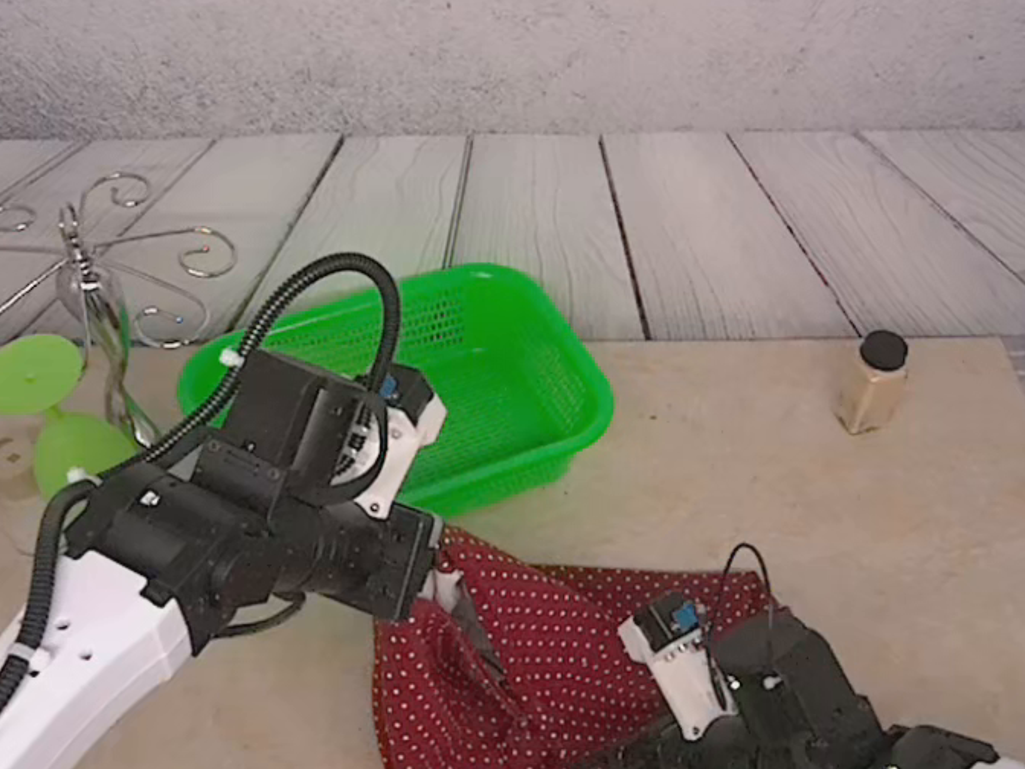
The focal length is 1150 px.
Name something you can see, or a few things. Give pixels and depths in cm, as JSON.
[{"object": "small clear glass cup", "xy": [11, 472], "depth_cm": 99.9}, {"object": "small spice jar black lid", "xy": [865, 406], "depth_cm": 112.4}]
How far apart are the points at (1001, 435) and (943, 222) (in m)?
0.224
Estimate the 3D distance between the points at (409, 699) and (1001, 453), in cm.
69.3
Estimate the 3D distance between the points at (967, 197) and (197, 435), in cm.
87.0
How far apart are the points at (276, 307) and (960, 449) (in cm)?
81.2
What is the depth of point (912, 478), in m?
1.128
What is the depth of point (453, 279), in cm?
118.5
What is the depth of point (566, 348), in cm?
110.0
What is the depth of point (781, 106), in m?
1.060
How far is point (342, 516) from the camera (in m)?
0.651
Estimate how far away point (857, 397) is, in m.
1.125
